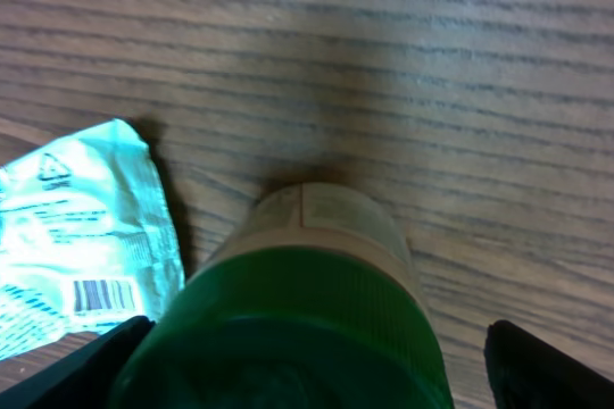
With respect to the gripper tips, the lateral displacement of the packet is nine centimetres to the left.
